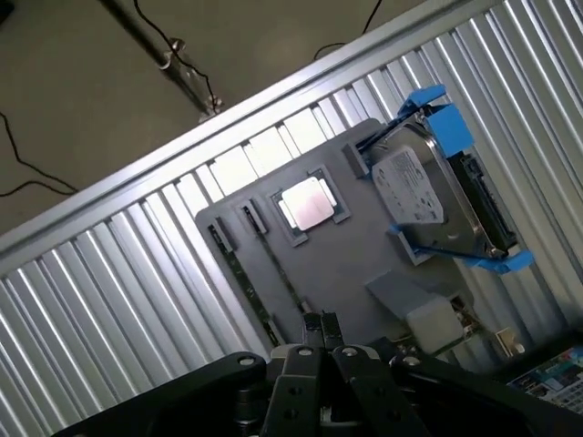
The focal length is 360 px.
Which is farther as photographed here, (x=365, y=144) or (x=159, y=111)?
(x=159, y=111)

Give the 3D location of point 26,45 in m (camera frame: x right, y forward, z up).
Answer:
(-0.861, 1.157, 0.576)

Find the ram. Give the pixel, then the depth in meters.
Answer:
(242, 278), 0.341 meters

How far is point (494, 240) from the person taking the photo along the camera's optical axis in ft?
0.684

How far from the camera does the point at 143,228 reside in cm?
36.1

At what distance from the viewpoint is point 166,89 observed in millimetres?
1155

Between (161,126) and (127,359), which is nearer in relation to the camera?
(127,359)

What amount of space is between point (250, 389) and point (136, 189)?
30.9cm

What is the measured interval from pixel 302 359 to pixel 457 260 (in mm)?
306

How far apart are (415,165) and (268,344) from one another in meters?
0.226

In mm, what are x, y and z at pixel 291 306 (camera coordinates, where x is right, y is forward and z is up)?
(1, 353, -82)

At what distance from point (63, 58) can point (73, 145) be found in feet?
0.934

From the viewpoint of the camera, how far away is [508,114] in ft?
1.190

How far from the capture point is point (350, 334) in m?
0.353

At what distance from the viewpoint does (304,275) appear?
354 millimetres

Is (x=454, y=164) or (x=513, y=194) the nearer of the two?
(x=454, y=164)

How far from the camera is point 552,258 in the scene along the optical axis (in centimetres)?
36.4

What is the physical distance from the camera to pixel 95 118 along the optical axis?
1154 mm
